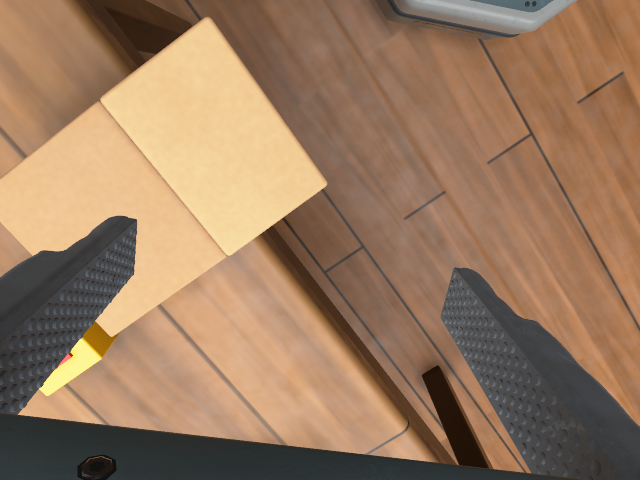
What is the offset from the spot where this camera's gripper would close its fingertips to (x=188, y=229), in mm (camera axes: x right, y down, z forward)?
(-73, -19, 110)

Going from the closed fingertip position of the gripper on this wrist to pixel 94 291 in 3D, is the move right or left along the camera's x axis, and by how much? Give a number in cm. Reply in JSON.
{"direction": "left", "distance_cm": 6.2}

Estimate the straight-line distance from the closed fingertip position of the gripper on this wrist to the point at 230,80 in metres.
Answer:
0.142

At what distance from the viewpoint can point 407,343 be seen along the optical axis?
4.433 ft

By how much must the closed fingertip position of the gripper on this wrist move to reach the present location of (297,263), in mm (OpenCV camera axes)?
(-14, 13, 330)

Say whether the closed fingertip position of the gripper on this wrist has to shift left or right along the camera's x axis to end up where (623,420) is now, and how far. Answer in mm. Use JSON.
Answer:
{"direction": "right", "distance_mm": 82}

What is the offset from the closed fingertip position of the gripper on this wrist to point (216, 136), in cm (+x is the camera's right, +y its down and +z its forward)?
(-5.2, -7.4, 9.2)

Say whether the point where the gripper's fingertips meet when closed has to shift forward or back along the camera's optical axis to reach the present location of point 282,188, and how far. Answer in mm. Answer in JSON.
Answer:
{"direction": "forward", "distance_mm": 105}

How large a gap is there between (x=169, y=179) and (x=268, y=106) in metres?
0.074

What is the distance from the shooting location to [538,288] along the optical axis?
1318mm

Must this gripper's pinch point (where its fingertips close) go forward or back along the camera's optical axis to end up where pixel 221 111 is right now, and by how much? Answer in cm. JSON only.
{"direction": "forward", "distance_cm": 8.9}

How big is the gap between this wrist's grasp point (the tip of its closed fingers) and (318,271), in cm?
107.0

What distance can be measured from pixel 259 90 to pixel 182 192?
77 millimetres

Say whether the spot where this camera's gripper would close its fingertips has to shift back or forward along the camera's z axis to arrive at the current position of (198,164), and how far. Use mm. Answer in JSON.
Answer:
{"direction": "forward", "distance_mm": 95}

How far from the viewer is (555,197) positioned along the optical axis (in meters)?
1.243

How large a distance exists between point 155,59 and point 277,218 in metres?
0.115

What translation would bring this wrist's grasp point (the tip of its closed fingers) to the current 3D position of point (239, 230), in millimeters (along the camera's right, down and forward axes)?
(-41, -18, 109)

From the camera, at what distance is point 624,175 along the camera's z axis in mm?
1233

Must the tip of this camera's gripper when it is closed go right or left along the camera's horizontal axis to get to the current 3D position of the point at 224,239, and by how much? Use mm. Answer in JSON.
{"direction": "left", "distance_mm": 50}

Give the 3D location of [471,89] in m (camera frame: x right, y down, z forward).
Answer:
(0.347, -0.345, 1.154)
